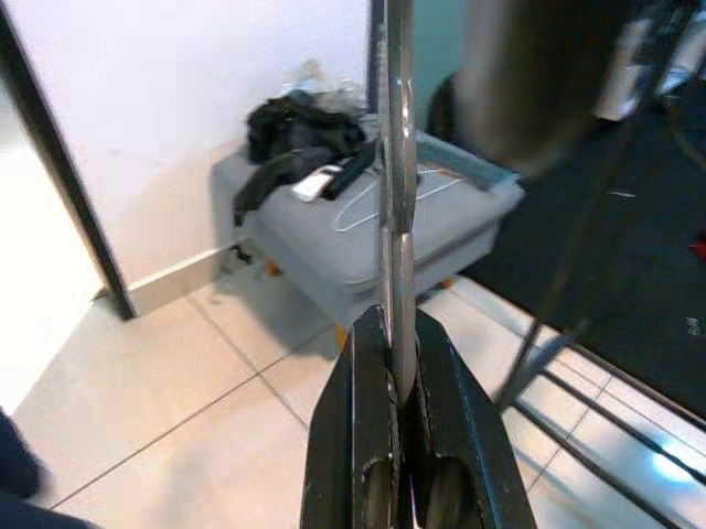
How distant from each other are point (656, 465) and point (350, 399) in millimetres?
1067

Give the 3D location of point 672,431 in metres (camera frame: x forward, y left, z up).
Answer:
(0.932, -0.660, -0.352)

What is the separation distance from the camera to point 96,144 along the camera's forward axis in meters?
0.916

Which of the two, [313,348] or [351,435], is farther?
[313,348]

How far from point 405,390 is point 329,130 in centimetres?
97.3

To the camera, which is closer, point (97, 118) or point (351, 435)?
point (351, 435)

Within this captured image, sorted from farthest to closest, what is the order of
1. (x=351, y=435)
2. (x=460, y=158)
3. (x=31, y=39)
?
(x=460, y=158) > (x=31, y=39) > (x=351, y=435)

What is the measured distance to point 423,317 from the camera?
9.2 centimetres

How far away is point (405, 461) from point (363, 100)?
3.382ft

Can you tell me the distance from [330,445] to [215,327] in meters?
1.134

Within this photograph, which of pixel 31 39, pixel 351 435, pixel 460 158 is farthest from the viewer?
pixel 460 158

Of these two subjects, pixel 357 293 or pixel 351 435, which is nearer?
pixel 351 435

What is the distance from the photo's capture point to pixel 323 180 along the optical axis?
0.966m

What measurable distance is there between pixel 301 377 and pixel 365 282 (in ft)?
1.100

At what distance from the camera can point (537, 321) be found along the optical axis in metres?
0.747

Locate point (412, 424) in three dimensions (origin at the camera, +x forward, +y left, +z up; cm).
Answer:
(7.4, -1.0, -2.7)

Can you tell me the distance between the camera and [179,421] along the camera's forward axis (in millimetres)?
951

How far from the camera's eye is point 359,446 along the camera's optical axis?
6.5 centimetres

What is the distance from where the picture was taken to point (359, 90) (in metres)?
1.004

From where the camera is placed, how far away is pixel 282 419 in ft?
3.126

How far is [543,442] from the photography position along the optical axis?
0.904 meters

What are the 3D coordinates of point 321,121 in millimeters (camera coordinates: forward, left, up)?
(988, 64, 301)
